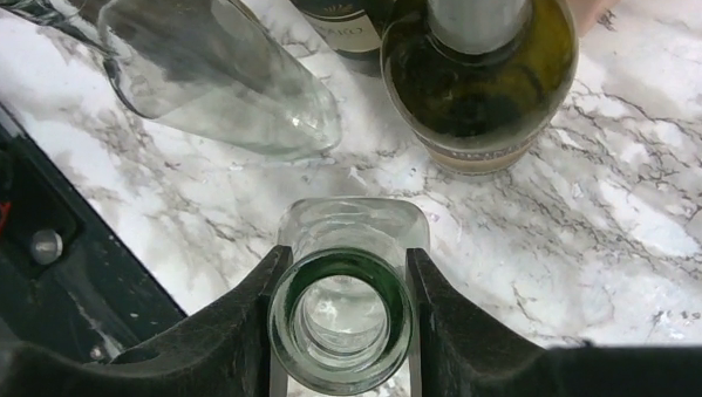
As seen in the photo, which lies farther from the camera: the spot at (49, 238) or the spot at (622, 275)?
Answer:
spot at (49, 238)
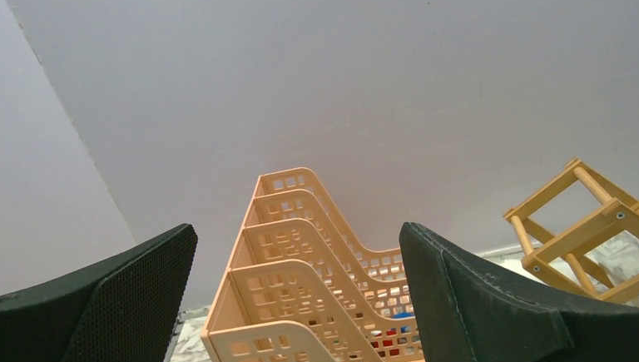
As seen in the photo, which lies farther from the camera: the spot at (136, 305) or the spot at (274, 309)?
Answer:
spot at (274, 309)
